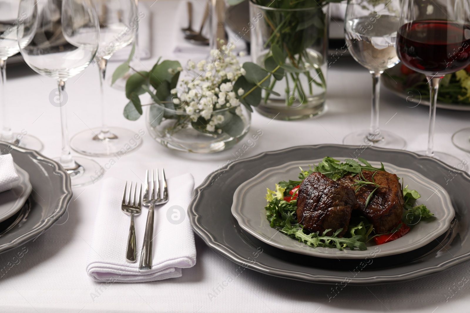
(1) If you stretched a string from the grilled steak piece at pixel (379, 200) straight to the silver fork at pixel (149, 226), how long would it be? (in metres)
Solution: Around 0.239 metres.
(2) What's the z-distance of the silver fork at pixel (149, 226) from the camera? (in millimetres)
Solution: 763 millimetres from the camera.
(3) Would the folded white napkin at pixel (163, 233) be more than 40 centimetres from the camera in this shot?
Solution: yes
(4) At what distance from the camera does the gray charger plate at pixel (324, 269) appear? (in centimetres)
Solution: About 68.1 centimetres from the camera.
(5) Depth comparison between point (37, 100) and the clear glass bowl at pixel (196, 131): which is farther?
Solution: Point (37, 100) is the farther one.
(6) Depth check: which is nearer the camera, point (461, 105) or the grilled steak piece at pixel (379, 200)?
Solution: The nearer one is the grilled steak piece at pixel (379, 200).
